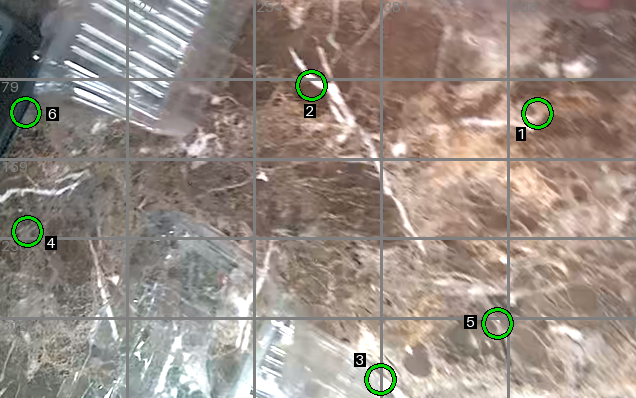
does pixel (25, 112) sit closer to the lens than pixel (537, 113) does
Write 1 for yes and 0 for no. 0
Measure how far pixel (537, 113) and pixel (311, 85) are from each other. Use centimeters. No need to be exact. 15 cm
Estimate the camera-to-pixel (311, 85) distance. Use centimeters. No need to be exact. 35 cm
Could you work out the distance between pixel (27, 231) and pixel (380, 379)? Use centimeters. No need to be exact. 34 cm
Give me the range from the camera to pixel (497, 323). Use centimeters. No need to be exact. 25 cm
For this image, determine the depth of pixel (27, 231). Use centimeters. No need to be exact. 48 cm
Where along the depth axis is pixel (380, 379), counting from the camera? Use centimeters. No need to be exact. 28 cm
